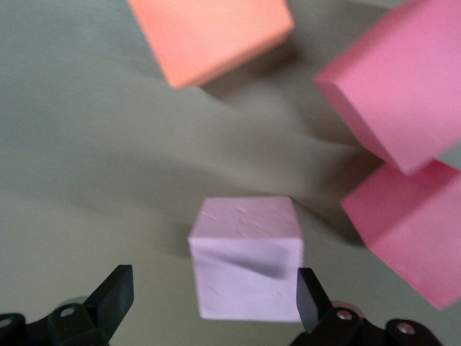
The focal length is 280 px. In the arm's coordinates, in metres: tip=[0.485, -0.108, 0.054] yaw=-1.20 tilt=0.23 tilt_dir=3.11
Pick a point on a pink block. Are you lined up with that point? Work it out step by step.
Pink block: at (246, 259)
Spot straight below the gripper: (215, 280)
Error right in the picture ≈ 0.019 m
Error up in the picture ≈ 0.015 m
Picture right, in the arm's axes = (cos(yaw), sin(yaw)) = (cos(-1.20), sin(-1.20)) = (0.362, -0.932)
Picture up, in the arm's axes = (-sin(yaw), cos(yaw)) = (0.932, 0.362)
Move = error right * picture right + error up * picture up = 0.019 * (0.362, -0.932) + 0.015 * (0.932, 0.362) = (0.021, -0.012) m
Target = tip + move = (0.485, -0.108) + (0.021, -0.012) = (0.506, -0.120) m
Distance to move = sqrt(0.021^2 + (-0.012)^2) = 0.024 m
Lined up (within 0.02 m)? 0.024 >= 0.02, so no
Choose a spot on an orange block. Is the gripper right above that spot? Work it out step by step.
Orange block: at (212, 36)
Spot straight below the gripper: (215, 280)
Error right in the picture ≈ 0.004 m
Error up in the picture ≈ 0.131 m
Picture right, in the arm's axes = (cos(yaw), sin(yaw)) = (cos(-1.20), sin(-1.20)) = (0.362, -0.932)
Picture up, in the arm's axes = (-sin(yaw), cos(yaw)) = (0.932, 0.362)
Move = error right * picture right + error up * picture up = 0.004 * (0.362, -0.932) + 0.131 * (0.932, 0.362) = (0.124, 0.044) m
Target = tip + move = (0.485, -0.108) + (0.124, 0.044) = (0.609, -0.064) m
Distance to move = sqrt(0.124^2 + 0.044^2) = 0.132 m
Lined up (within 0.02 m)? 0.132 >= 0.02, so no
